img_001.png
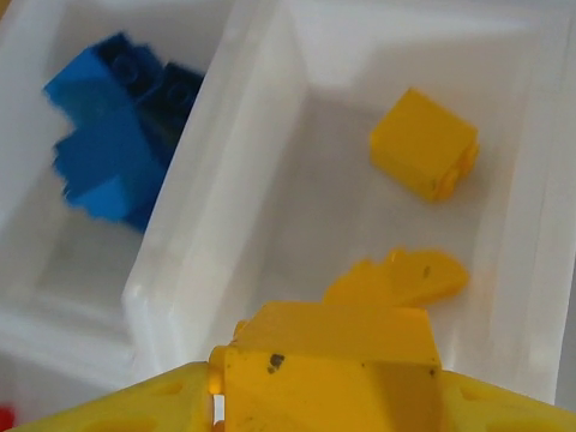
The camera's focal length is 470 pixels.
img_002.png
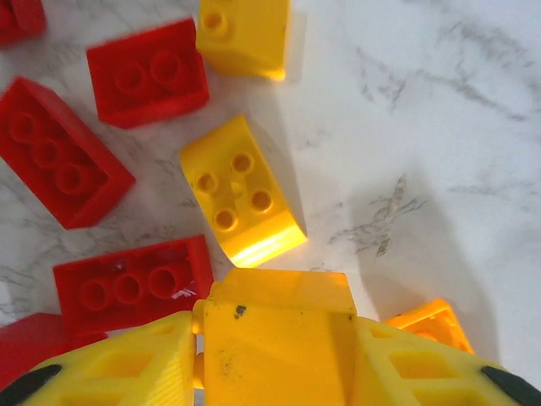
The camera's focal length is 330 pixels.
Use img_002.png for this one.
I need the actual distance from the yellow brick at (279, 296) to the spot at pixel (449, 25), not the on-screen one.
Roughly 13.3 cm.

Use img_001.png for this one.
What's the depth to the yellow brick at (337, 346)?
Around 8.6 cm.

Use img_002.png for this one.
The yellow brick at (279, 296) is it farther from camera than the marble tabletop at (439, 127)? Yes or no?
no

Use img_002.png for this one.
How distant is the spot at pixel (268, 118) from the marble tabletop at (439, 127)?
About 7.3 cm, straight-line.

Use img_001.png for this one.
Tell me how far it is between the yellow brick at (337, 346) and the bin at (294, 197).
Roughly 16.6 cm in a straight line.

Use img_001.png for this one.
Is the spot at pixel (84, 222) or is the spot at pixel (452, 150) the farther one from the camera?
The spot at pixel (84, 222) is the more distant one.

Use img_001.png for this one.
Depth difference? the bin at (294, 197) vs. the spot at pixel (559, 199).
About 10.4 cm.

